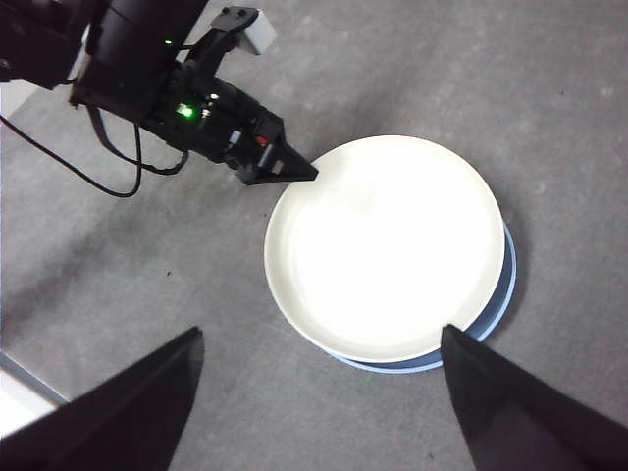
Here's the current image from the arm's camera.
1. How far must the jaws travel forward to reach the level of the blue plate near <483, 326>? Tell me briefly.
The approach-axis offset between the TCP and the blue plate near <483, 326> is 18.8 cm.
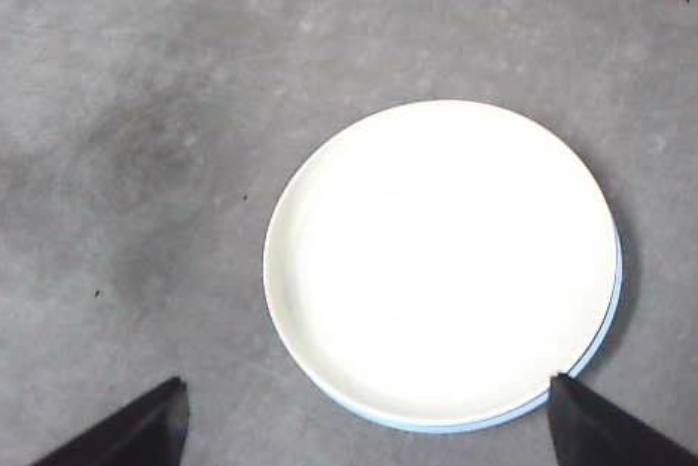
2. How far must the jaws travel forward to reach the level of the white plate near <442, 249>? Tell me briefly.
The approach-axis offset between the TCP and the white plate near <442, 249> is 28.0 cm.
